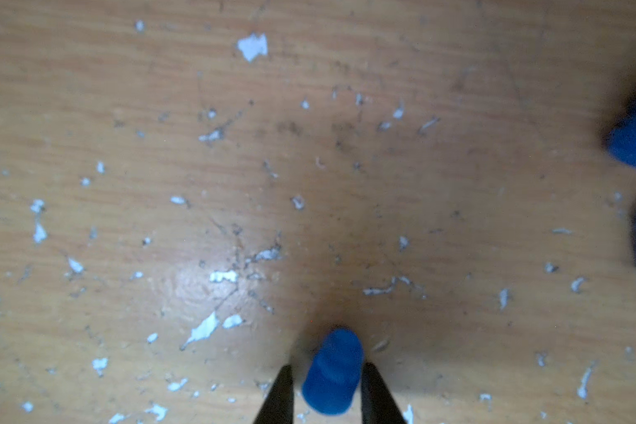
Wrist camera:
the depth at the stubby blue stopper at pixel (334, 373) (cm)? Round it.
8
